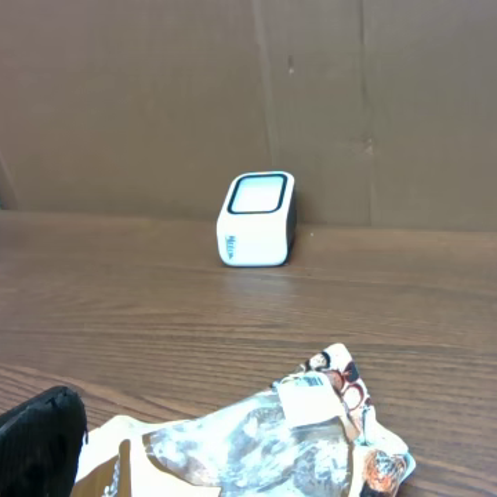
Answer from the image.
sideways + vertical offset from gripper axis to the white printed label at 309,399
right 0.5 centimetres; down 15.3 centimetres
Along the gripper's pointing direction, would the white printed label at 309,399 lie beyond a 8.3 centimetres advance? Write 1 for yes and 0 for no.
1
